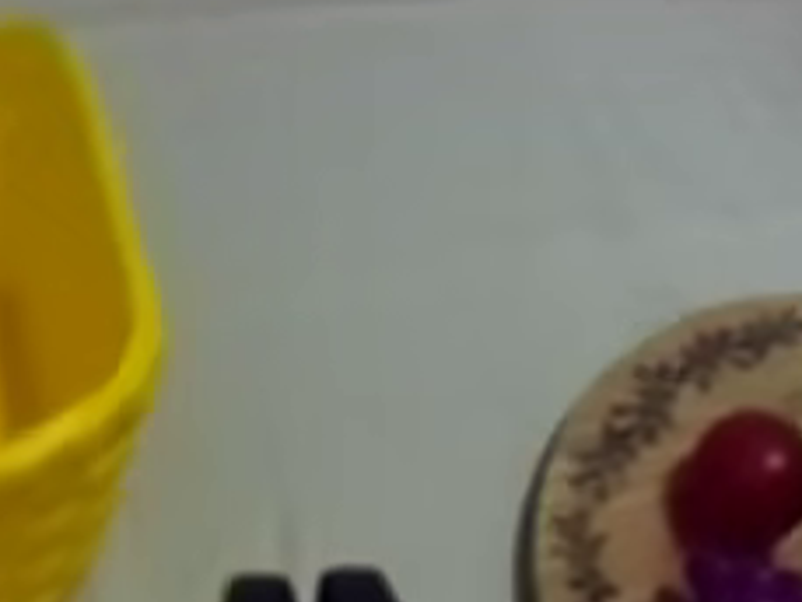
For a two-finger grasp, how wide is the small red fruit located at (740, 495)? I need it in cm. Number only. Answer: 6.0
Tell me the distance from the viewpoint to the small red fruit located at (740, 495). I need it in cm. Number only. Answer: 47.3
